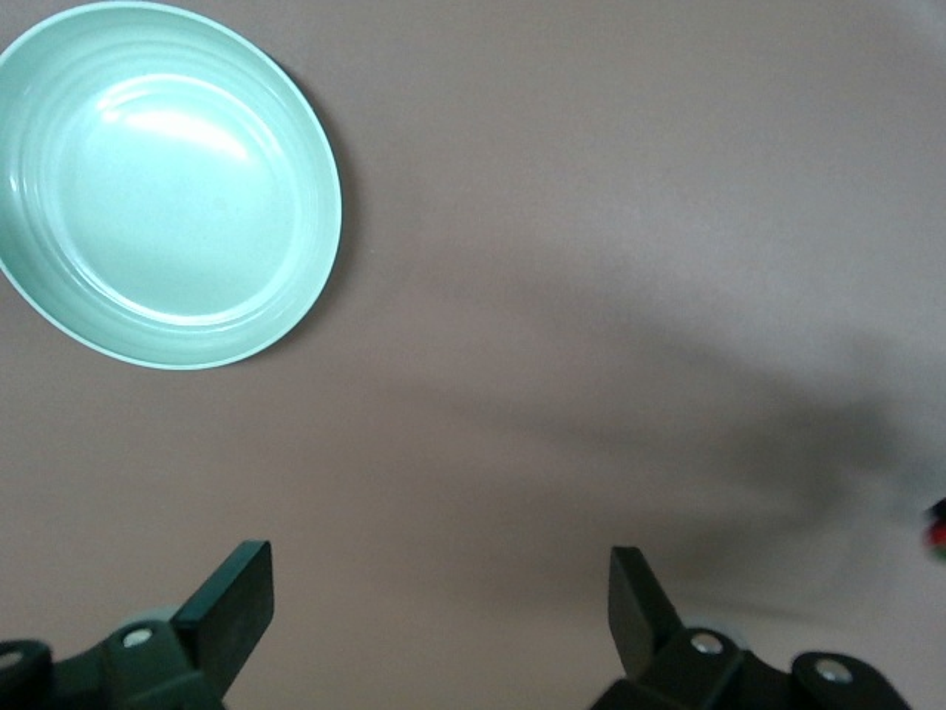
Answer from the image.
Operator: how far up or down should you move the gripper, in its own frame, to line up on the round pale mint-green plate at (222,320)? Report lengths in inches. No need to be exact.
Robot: 3 up
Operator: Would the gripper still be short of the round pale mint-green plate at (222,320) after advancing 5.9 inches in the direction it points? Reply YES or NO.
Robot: YES
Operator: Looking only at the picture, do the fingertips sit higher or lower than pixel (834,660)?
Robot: higher
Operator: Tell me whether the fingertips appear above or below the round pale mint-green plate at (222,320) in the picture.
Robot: below
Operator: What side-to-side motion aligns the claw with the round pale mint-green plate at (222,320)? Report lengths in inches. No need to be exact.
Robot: 6 left
